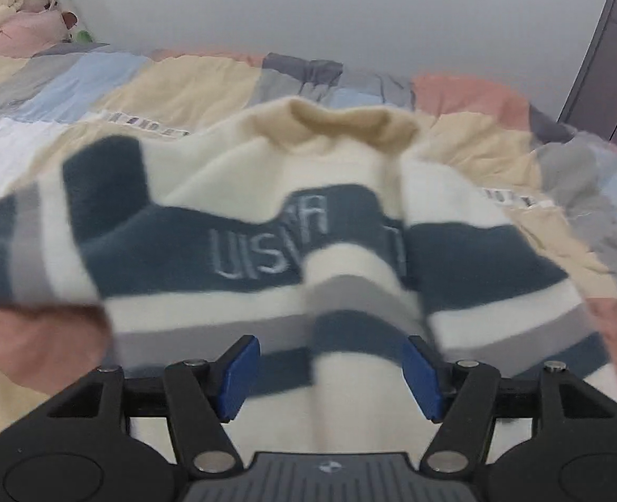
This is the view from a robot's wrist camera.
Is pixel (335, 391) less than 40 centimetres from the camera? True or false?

True.

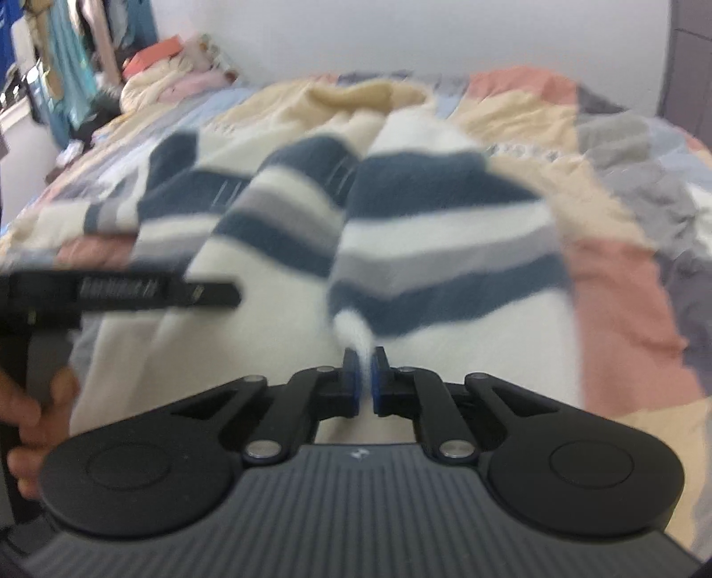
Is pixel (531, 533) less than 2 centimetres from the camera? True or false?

False.

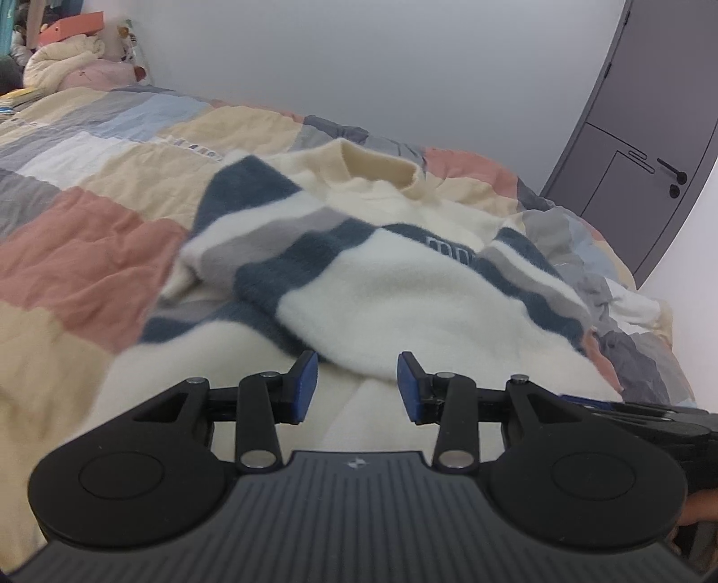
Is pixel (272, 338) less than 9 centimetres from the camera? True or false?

False.

